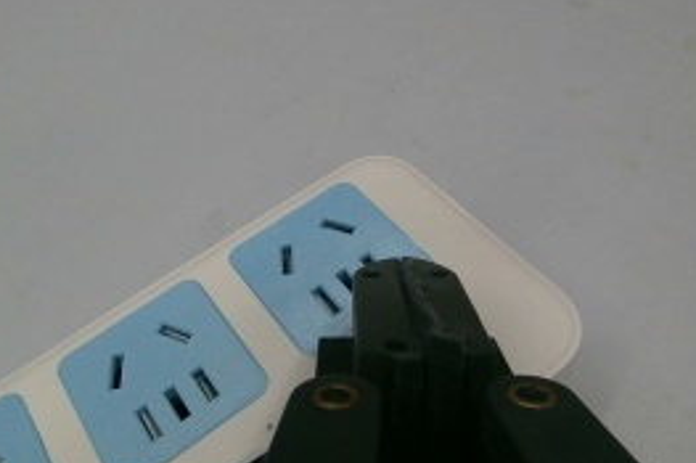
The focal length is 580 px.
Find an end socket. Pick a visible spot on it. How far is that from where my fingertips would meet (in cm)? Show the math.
Where the fingertips would meet: pixel (411, 314), depth ≈ 11.2 cm
End socket: pixel (321, 252), depth ≈ 12.7 cm
Forward = object depth − fingertip depth = 12.7 − 11.2 = 1.5 cm
Right of the fingertips ≈ -1.8 cm
Down from the fingertips ≈ -1.3 cm
Total distance = √(forward² + right² + down²) = √(1.5² + (-1.8)² + (-1.3)²) = 2.7 cm
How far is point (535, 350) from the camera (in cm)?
11.1
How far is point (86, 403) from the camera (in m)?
0.114
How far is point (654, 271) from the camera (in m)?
0.146
